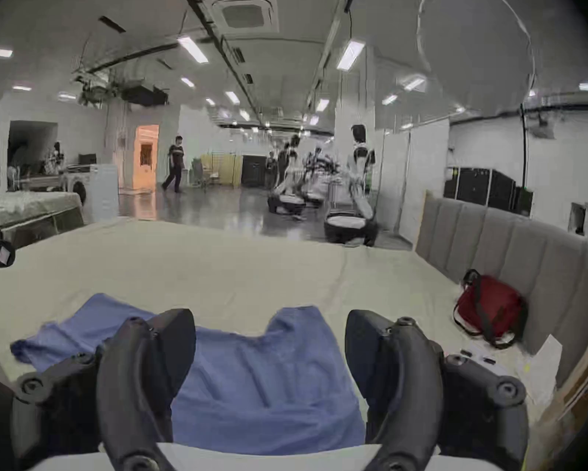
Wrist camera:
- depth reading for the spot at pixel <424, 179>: 2.55m
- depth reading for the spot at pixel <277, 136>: 7.69m
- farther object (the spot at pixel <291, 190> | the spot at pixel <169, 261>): the spot at pixel <291, 190>
